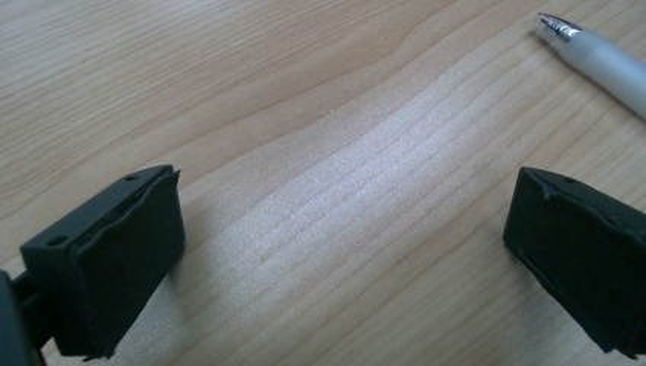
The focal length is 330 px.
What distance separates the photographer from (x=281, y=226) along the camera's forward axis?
99 mm

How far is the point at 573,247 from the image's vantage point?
0.067m

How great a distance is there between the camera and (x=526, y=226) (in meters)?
0.080

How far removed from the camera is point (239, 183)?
104 millimetres

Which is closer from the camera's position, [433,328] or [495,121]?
[433,328]

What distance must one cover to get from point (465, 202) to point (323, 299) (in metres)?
0.053

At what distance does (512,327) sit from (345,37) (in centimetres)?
11.2

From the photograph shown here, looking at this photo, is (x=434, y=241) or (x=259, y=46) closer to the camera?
(x=434, y=241)

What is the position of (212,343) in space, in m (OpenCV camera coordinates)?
(-0.029, 0.043, 0.087)

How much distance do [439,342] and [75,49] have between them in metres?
0.160

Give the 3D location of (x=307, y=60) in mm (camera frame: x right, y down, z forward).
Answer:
(-6, -46, 123)

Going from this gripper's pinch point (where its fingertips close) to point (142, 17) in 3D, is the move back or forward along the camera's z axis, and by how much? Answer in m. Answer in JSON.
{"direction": "forward", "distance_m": 0.019}

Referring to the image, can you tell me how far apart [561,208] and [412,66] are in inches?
2.93

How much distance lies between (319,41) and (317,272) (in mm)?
86

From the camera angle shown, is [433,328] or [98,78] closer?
[433,328]

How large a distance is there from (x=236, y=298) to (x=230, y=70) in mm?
80

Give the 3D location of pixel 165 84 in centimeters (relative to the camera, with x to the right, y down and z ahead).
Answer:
(-5.7, -3.6, 11.9)

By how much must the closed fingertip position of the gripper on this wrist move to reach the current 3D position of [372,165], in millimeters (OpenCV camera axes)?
(6, -8, -4)

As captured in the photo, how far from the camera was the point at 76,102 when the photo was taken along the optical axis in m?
0.115

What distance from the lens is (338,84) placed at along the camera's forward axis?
119 mm

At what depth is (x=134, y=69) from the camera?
0.121 metres

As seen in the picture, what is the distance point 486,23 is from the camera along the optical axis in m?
0.131

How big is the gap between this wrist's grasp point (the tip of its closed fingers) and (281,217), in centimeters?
2.7

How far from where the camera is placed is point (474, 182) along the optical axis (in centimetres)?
10.5

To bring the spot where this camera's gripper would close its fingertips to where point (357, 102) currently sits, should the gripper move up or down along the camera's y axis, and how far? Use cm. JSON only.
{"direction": "up", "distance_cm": 3.0}
